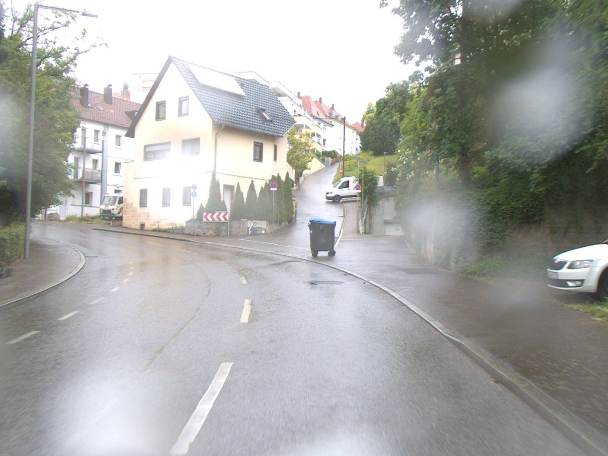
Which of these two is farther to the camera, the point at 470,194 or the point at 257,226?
the point at 257,226

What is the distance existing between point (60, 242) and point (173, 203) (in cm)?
1484

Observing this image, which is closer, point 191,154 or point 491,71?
point 491,71

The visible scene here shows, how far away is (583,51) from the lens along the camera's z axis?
5.50m

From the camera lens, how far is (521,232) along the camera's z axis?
18.5 meters

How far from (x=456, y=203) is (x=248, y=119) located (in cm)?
2991

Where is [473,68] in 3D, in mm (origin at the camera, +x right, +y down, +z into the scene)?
(4405, -3938, 17054)

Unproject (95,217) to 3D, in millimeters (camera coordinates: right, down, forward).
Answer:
(-18082, -842, 58479)

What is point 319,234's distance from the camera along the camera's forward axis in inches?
1018

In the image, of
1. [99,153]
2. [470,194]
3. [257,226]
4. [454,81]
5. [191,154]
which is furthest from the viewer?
[99,153]

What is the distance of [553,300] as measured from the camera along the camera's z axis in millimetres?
12418

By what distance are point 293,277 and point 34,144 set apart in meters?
12.6

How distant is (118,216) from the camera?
52722 millimetres

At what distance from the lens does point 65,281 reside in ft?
54.3

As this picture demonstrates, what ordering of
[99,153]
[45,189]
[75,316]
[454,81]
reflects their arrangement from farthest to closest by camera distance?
1. [99,153]
2. [45,189]
3. [454,81]
4. [75,316]

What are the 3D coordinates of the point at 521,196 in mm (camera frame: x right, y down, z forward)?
(6067, -835, 18279)

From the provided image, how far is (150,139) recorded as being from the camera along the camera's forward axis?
1928 inches

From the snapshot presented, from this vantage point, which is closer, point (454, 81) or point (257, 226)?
point (454, 81)

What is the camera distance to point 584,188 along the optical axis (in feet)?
57.9

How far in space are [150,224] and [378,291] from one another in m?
36.2

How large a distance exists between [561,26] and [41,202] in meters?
25.0

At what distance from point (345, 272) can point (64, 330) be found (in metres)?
10.7

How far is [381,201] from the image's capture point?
61.3 meters
